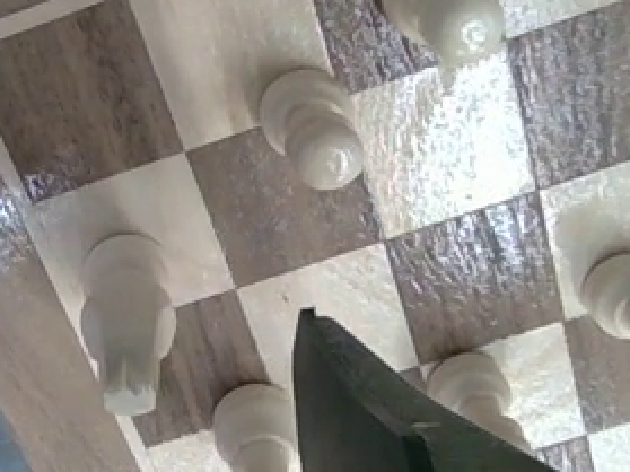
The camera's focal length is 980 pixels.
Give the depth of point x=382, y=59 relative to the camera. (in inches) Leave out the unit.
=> 6.9
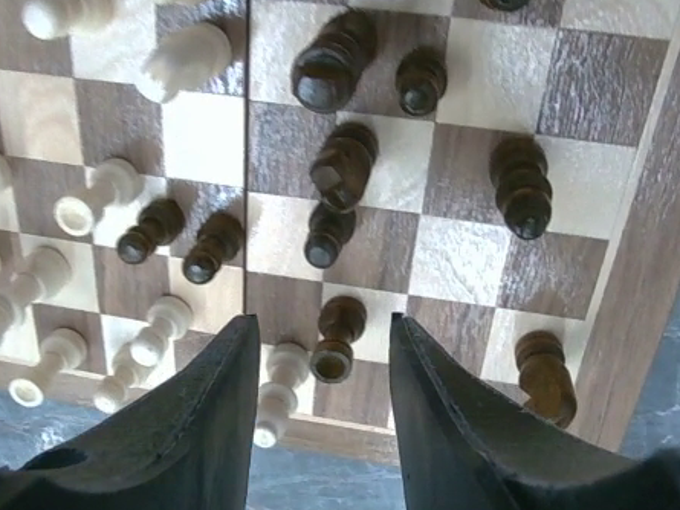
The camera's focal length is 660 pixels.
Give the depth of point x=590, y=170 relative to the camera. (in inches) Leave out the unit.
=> 7.8
